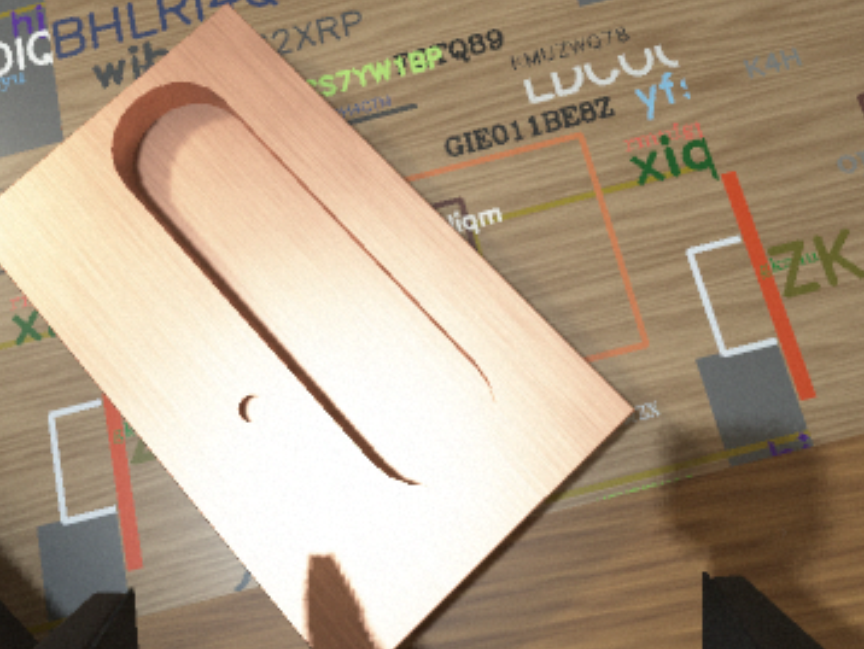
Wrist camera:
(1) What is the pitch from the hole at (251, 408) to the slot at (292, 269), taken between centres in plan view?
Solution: 4.4 cm.
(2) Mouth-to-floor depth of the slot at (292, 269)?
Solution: 1.8 cm.
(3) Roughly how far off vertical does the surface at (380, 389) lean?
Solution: 90°.
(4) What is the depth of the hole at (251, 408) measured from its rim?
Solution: 0.6 cm.
